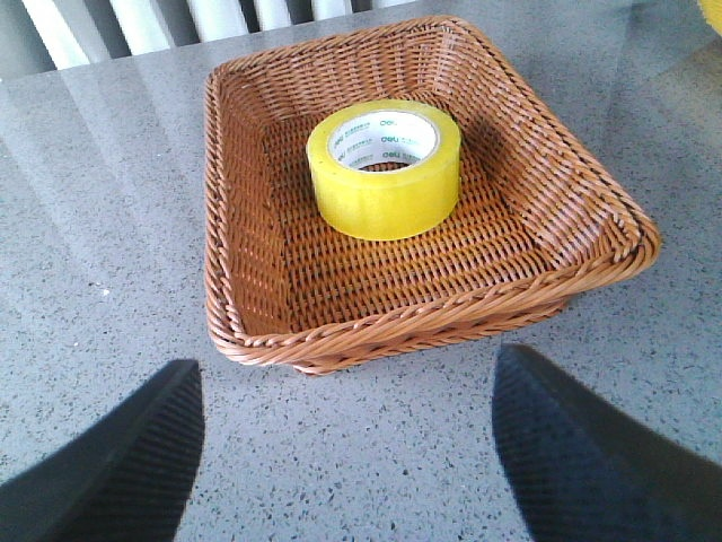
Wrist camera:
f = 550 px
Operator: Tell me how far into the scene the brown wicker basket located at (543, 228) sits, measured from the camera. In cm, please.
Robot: 36.7
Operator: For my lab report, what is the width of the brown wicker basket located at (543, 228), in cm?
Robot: 23.9
